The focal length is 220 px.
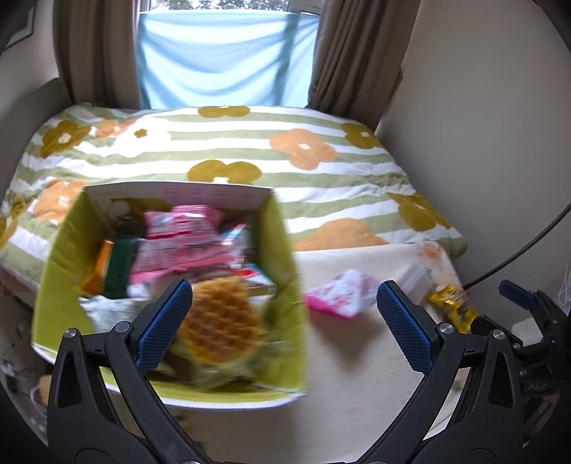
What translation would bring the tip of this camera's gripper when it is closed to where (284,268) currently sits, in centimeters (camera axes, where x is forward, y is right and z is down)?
(11.4, -0.1, 2.0)

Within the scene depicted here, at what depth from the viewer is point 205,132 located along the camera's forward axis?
0.891m

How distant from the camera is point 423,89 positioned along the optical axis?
0.867m

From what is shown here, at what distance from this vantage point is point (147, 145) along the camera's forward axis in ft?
2.554

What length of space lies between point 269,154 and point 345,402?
0.843 meters

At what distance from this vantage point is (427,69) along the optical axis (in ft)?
2.594

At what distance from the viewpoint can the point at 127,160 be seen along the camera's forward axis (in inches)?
27.76

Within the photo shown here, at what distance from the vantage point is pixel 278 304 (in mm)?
238

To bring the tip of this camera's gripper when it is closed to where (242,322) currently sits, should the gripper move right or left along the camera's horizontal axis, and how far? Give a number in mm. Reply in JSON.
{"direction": "left", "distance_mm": 41}

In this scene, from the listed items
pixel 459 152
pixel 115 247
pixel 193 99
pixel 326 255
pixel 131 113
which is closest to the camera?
pixel 115 247

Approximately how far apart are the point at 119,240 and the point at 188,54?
1.207 meters

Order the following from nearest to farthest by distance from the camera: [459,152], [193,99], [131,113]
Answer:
1. [459,152]
2. [131,113]
3. [193,99]

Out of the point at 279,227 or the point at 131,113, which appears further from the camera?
the point at 131,113

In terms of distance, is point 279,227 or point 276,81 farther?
point 276,81

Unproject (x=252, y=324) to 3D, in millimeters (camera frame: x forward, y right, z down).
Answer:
(192, -32, 100)

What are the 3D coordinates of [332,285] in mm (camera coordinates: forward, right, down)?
(333, 73, 104)

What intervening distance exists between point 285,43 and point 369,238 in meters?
1.169

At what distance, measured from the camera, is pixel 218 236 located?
23.9cm

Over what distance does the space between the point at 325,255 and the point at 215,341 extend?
270 mm

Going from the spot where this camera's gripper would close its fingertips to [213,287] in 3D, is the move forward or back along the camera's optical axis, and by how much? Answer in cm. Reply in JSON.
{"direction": "forward", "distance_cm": 6.3}

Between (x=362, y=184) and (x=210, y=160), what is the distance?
1.997 ft

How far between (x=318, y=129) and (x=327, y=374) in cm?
107.7

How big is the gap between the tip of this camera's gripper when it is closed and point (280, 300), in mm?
121

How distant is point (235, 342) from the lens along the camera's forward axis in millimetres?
179

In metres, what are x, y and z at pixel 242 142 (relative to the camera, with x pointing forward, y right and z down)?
(0.886, -0.185, -0.332)

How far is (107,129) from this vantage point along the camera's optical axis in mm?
788

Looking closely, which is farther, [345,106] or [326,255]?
[345,106]
